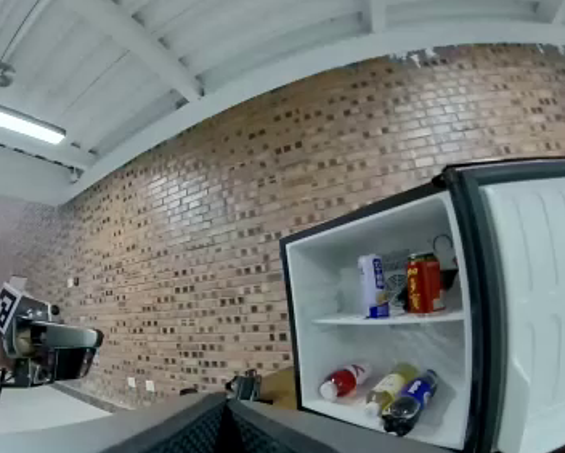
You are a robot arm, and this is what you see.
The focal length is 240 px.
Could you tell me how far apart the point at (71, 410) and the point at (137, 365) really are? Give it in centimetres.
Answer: roughly 124 centimetres
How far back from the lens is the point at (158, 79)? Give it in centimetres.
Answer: roughly 185 centimetres
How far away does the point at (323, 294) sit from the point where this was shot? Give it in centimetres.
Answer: roughly 68 centimetres
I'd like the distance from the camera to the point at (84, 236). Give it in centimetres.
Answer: roughly 212 centimetres
